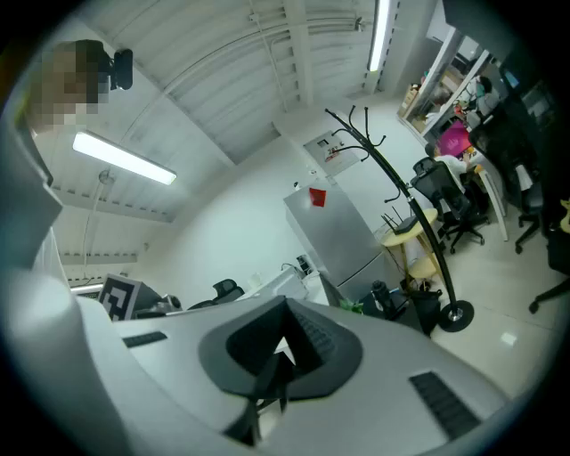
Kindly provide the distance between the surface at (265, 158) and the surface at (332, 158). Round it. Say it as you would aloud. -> ninety-seven centimetres
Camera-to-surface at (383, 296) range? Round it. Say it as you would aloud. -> sixty centimetres
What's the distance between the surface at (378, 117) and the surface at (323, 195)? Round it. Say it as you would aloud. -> two hundred eight centimetres
